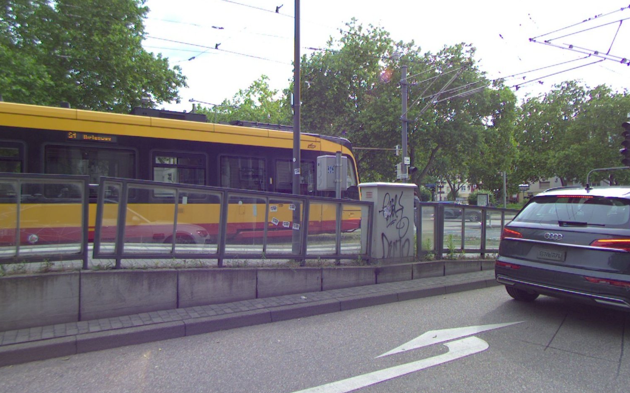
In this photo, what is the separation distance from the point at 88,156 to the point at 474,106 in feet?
150

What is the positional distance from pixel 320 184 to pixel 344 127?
40.1m

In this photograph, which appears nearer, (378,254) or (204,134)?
(378,254)

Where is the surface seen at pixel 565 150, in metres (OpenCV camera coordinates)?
(39.44, -7.03, 67.85)

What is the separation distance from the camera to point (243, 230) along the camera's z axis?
11.5 metres

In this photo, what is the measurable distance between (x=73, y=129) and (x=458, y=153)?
4880cm

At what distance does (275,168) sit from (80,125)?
22.7 feet

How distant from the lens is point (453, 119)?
1591 inches

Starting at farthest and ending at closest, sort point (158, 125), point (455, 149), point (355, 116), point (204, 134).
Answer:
point (455, 149), point (355, 116), point (204, 134), point (158, 125)

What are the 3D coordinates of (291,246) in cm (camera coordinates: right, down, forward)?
(-34, 67, 578)

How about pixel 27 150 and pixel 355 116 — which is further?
pixel 355 116

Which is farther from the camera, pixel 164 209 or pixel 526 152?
pixel 526 152

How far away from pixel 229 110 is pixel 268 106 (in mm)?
12619

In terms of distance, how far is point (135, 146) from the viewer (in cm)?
978

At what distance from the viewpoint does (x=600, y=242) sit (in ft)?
15.6

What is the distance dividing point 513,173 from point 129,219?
82955 millimetres

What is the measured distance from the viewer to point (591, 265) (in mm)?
4814

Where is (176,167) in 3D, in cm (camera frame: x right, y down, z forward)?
(-440, -88, 1274)

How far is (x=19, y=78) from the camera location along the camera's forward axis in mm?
21960

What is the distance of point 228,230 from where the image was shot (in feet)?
36.9

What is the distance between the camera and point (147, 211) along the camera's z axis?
9947 millimetres

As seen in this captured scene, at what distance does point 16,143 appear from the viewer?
8.41 metres

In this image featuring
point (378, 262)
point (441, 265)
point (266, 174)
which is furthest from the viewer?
point (266, 174)
